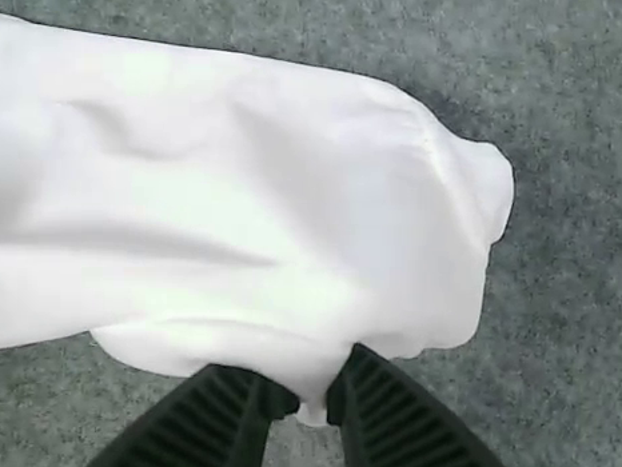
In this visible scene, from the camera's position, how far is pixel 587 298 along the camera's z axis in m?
0.28

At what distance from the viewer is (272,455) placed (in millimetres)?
262

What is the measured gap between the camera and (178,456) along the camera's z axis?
93 millimetres

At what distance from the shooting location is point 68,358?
25.0cm

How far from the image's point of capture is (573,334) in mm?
279

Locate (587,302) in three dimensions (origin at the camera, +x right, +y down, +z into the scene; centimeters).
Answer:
(13.0, 3.2, 28.0)

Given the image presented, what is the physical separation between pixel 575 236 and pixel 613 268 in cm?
2.5

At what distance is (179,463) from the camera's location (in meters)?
0.09

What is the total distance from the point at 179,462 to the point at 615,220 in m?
0.25

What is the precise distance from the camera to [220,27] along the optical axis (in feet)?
0.83

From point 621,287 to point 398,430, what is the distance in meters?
0.23

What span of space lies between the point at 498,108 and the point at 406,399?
0.648ft

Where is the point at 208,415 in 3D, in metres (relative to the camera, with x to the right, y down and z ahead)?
(-0.017, 0.031, 0.102)

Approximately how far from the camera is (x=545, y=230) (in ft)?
0.90

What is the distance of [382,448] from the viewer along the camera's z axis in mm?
95

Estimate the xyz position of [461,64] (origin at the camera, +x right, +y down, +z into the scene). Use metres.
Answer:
(0.067, -0.075, 0.268)

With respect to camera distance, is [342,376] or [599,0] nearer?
[342,376]

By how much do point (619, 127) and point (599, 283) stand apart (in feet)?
0.24

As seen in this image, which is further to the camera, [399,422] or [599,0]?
[599,0]

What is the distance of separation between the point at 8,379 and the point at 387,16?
217 mm
